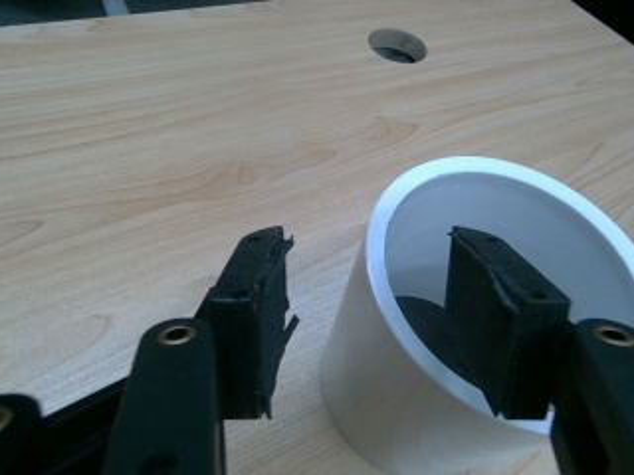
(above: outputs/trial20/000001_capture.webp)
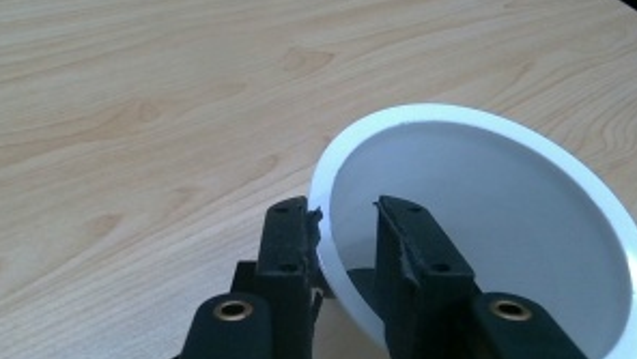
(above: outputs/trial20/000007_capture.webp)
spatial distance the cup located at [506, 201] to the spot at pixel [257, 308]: 105 mm
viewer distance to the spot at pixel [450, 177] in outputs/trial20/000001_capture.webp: 138 mm
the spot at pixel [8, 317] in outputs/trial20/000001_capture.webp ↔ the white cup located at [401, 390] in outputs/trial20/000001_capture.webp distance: 175 mm
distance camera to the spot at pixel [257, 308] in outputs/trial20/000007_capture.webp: 68 mm
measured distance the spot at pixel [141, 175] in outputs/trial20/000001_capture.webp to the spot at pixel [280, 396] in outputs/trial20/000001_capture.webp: 142 mm
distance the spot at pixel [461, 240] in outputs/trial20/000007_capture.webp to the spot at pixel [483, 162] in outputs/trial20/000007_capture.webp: 37 mm
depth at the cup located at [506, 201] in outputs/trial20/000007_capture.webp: 148 mm
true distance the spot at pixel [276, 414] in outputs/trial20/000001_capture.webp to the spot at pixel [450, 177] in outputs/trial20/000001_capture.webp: 117 mm
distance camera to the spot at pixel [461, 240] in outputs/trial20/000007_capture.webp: 168 mm
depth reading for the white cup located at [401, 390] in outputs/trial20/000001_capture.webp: 95 mm
